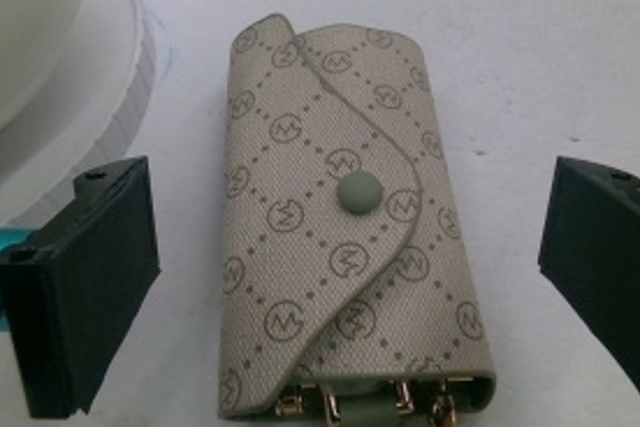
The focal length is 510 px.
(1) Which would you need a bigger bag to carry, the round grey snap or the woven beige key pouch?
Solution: The woven beige key pouch.
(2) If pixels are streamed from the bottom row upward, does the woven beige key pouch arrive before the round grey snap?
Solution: Yes.
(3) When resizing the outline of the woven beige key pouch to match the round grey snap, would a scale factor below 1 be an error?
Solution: No.
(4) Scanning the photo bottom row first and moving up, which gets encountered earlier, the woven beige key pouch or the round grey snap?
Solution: The woven beige key pouch.
